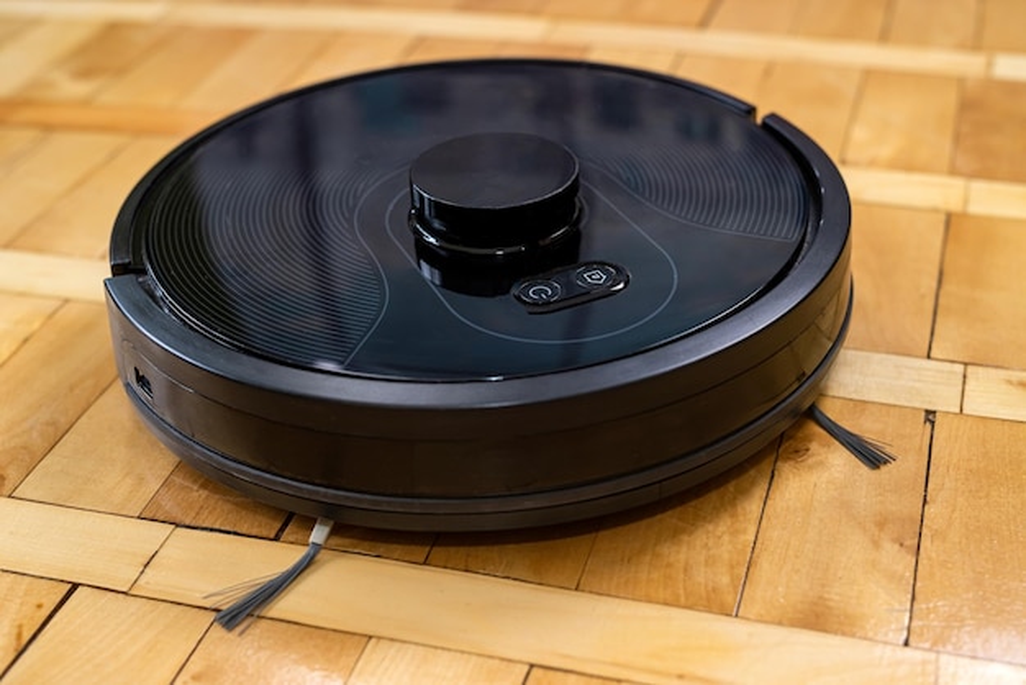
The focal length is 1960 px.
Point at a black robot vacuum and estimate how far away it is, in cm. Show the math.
Position in the image: (479, 290)
Edge pixels: (112, 317), (846, 264)
Apparent span = √((846 - 112)² + (317 - 264)²) = 736 px
Physical span ≈ 33.7 cm
Depth = focal length × physical span / apparent span = 1960 × 33.7 / 736 = 89.7 cm
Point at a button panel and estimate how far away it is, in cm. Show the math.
Position in the image: (569, 285)
Edge pixels: (517, 297), (626, 274)
Apparent span = √((626 - 517)² + (297 - 274)²) = 111 px
Physical span ≈ 5.1 cm
Depth = focal length × physical span / apparent span = 1960 × 5.1 / 111 = 90.1 cm
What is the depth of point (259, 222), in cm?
96.2
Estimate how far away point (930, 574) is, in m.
0.84
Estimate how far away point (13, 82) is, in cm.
134.1
